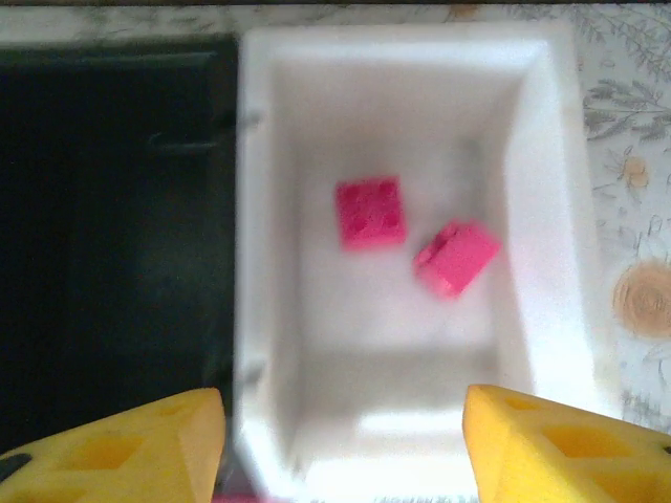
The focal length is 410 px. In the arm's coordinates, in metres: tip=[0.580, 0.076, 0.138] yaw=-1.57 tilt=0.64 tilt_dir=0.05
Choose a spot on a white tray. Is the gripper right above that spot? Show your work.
White tray: pixel (358, 364)
Going straight down, the gripper lands at: (348, 368)
Gap right in the picture ≈ 0.005 m
Gap up in the picture ≈ 0.003 m
Picture right, in the arm's axes = (cos(yaw), sin(yaw)) = (cos(-1.57), sin(-1.57)) = (0.001, -1.000)
Picture up, in the arm's axes = (-sin(yaw), cos(yaw)) = (1.000, 0.001)
Move = gap right · picture right + gap up · picture up = 0.005 · (0.001, -1.000) + 0.003 · (1.000, 0.001) = (0.003, -0.005) m
Target = tip + move = (0.580, 0.076) + (0.003, -0.005) = (0.583, 0.071) m
Length of the move = √(0.003² + (-0.005)²) = 0.006 m
Lined up (within 0.02 m)? 0.006 < 0.02, so yes
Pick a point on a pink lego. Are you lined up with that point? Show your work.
Pink lego: pixel (371, 219)
Going straight down, the gripper lands at: (348, 368)
Gap right in the picture ≈ 0.012 m
Gap up in the picture ≈ 0.069 m
Picture right, in the arm's axes = (cos(yaw), sin(yaw)) = (cos(-1.57), sin(-1.57)) = (0.001, -1.000)
Picture up, in the arm's axes = (-sin(yaw), cos(yaw)) = (1.000, 0.001)
Move = gap right · picture right + gap up · picture up = 0.012 · (0.001, -1.000) + 0.069 · (1.000, 0.001) = (0.069, -0.012) m
Target = tip + move = (0.580, 0.076) + (0.069, -0.012) = (0.649, 0.064) m
Length of the move = √(0.069² + (-0.012)²) = 0.070 m
Lined up (within 0.02 m)? 0.070 ≥ 0.02, so no
